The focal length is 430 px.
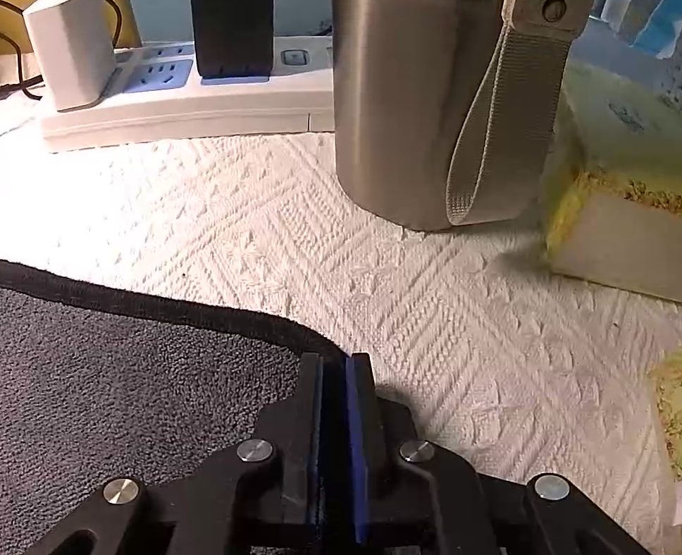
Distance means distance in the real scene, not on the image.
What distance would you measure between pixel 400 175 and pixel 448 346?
6.3 centimetres

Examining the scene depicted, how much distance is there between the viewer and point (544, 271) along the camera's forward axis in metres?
0.166

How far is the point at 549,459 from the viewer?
0.119 m

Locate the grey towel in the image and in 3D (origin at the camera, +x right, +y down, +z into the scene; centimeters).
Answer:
[8, 398], at (-10.7, 4.1, 10.7)

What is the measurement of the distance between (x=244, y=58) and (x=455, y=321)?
0.150 metres

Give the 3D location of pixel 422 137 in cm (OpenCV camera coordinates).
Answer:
(2.7, -4.6, 13.6)

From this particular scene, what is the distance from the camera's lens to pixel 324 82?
196 millimetres

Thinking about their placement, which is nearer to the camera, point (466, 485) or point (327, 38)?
point (466, 485)

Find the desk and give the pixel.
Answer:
(409,299)

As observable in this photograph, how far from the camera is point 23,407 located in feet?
0.348

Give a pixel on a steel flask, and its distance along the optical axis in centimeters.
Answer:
(444, 3), 9.7 centimeters

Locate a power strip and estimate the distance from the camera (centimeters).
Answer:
[191, 101], 18.5 centimeters

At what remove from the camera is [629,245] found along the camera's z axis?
14.3 centimetres

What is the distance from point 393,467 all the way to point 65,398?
0.101 metres

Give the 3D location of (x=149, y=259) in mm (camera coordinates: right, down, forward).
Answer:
(-73, -6, 154)

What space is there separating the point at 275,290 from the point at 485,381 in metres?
0.078

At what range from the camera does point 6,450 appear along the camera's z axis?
0.096m

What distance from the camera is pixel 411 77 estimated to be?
4.76 inches

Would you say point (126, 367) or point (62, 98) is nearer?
point (126, 367)

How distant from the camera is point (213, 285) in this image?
15.0 centimetres

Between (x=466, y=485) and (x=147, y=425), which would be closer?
(x=466, y=485)
